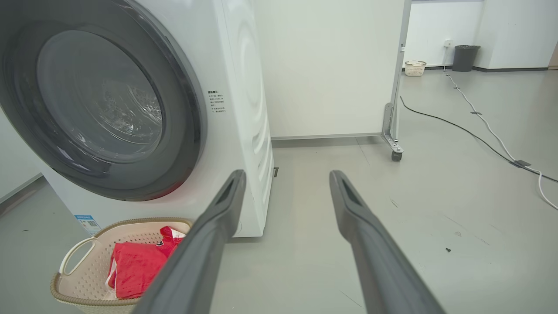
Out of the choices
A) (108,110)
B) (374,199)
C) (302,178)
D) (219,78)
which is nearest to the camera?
(219,78)

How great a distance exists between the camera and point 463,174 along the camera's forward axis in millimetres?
796

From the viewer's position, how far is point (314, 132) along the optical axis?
3.455 feet

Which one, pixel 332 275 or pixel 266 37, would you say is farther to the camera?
pixel 266 37

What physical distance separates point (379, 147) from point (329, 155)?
0.829ft

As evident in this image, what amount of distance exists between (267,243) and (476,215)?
634mm

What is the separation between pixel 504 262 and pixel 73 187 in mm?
1114

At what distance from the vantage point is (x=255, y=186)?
559 millimetres

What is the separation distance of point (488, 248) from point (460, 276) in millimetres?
139

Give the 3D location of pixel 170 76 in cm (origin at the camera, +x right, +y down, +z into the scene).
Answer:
(-18.0, -13.7, 36.6)

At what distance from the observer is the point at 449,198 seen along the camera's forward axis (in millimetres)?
698

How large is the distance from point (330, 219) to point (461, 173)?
57.0cm

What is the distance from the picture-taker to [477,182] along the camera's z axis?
2.452ft

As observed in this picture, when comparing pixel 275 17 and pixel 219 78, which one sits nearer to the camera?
pixel 219 78

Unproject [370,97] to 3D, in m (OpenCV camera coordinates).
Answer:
(0.407, -0.253, 0.921)

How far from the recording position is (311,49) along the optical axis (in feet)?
2.783

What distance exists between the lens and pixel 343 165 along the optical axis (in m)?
0.945

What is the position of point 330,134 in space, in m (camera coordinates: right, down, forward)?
(0.263, -0.105, 1.049)

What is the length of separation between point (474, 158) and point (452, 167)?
14.3 cm

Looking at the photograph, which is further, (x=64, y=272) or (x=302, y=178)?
(x=302, y=178)

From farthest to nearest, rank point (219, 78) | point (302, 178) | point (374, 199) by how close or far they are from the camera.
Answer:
point (302, 178) > point (374, 199) > point (219, 78)

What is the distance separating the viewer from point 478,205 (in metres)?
0.656

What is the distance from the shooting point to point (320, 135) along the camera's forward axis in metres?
1.059
